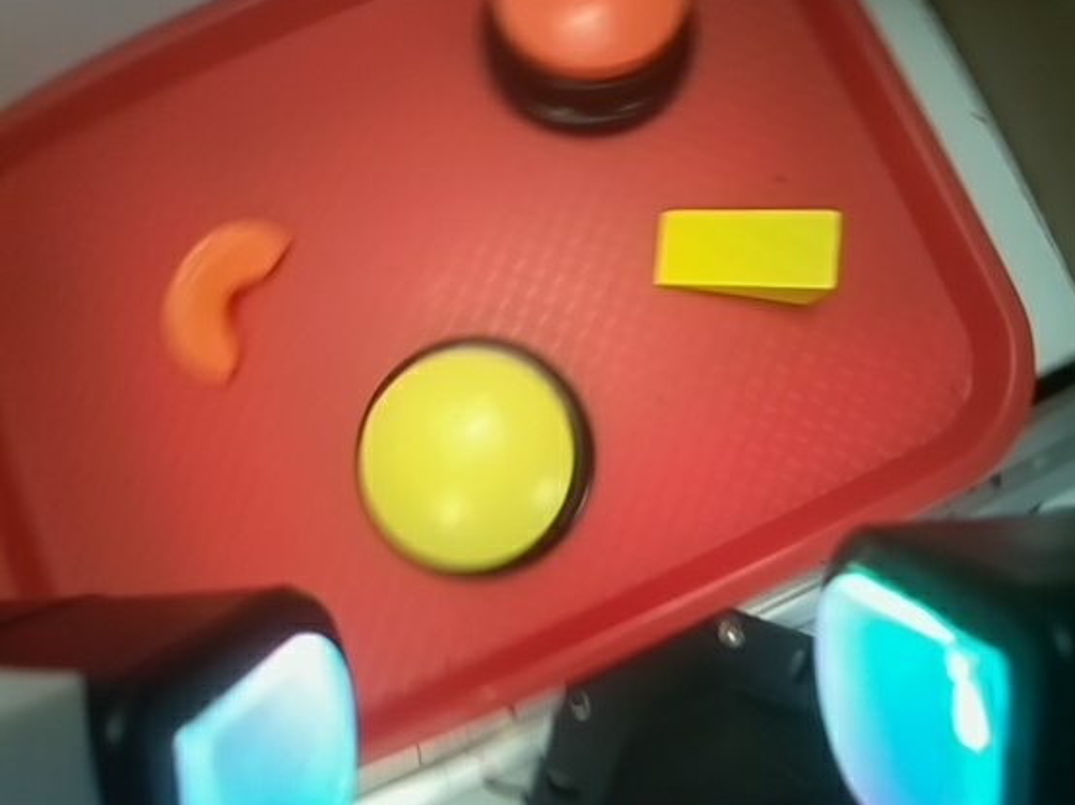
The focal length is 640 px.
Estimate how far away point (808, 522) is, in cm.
24.1
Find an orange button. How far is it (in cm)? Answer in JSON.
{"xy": [588, 10], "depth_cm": 22.8}
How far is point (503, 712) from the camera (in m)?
0.231
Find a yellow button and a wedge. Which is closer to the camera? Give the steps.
Yellow button: at (472, 458), depth ≈ 21.1 cm
Wedge: at (753, 253), depth ≈ 24.1 cm
Depths: 21.1 < 24.1
Closer to the camera: yellow button
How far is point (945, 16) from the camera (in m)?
0.273
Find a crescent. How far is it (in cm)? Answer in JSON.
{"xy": [218, 293], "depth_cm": 24.2}
